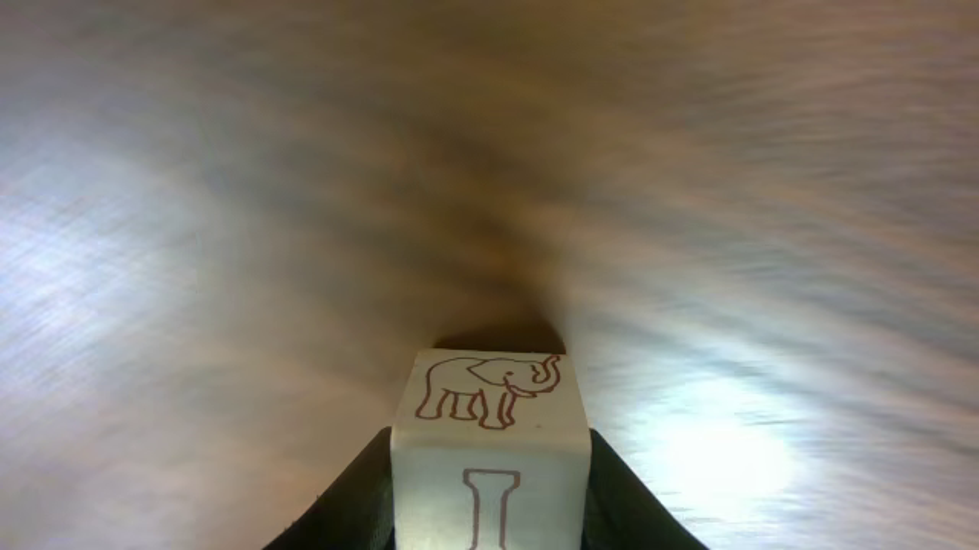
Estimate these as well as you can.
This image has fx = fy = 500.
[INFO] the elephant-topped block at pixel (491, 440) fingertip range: 2.1 cm
